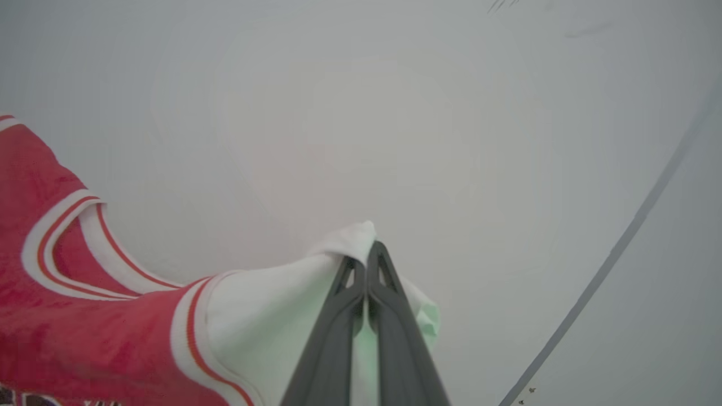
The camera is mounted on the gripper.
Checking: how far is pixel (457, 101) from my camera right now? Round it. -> Roughly 41 centimeters.
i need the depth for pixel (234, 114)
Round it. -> Roughly 44 centimeters.
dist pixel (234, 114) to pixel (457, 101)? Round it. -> Roughly 34 centimeters.
